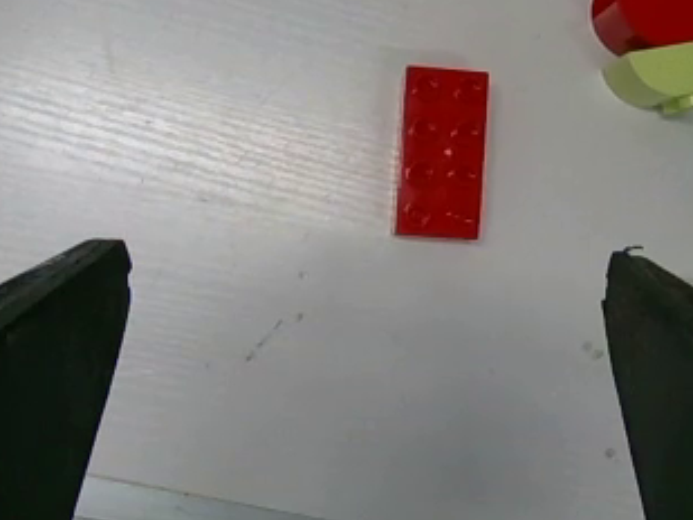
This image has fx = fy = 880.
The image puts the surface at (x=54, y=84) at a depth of 33.7 centimeters.
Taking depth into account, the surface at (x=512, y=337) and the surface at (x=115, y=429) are 15.5 centimeters apart.
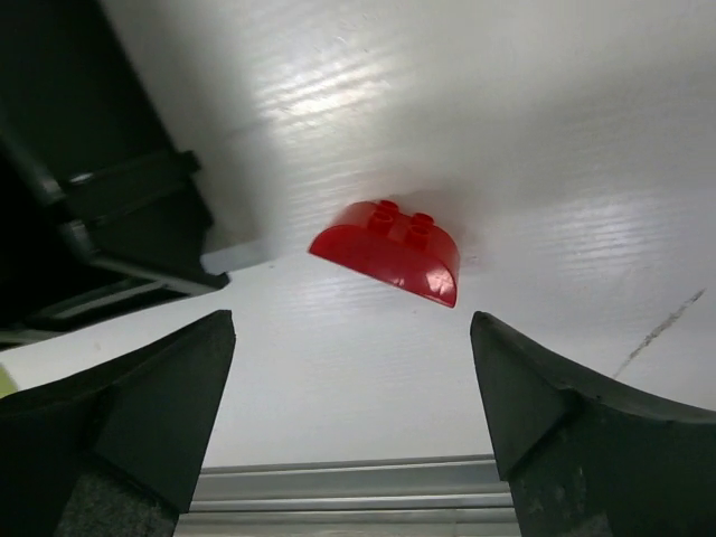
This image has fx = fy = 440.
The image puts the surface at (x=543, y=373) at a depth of 9.1 centimeters.
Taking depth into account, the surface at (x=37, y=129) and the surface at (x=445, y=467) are 25.3 centimeters apart.
